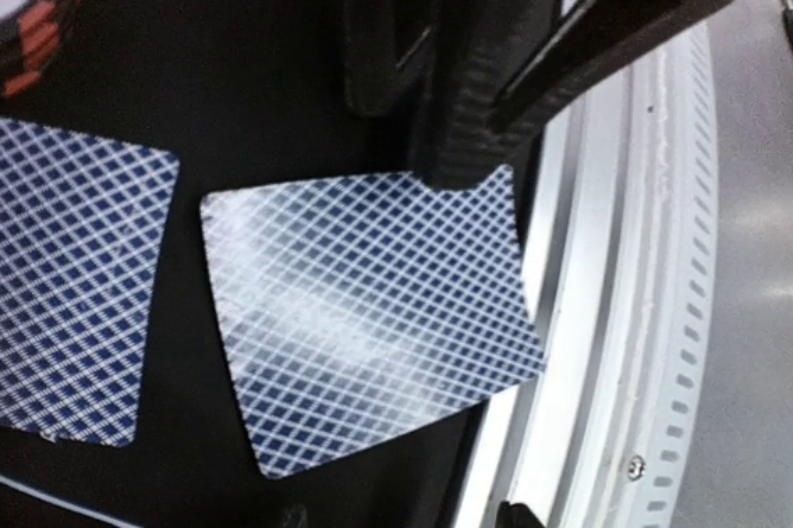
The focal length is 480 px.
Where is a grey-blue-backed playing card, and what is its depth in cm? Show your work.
Location: (370, 304)
Opposite edges: (352, 178), (396, 434)
Size in the image = √((396 - 352)² + (434 - 178)²) = 260 px
True size ≈ 6.3 cm
Depth = focal length · true size / size in the image = 480 · 6.3 / 260 = 11.6 cm
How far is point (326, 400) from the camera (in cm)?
10.5
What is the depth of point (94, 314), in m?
0.081
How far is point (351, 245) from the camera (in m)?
0.110
